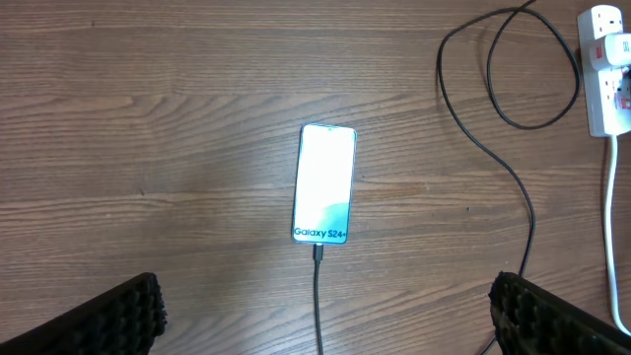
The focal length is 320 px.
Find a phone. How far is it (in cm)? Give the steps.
Location: (327, 141)
Opposite edges: (319, 242), (329, 126)
Apparent size = √((329 − 319)² + (242 − 126)²) = 116 px
Actual size ≈ 15.7 cm
Depth = focal length × actual size / apparent size = 320 × 15.7 / 116 = 43.3 cm
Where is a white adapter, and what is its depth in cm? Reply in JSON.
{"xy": [607, 83], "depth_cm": 50.5}
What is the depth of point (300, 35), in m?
0.442
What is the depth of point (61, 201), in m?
0.381
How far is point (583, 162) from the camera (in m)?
0.524
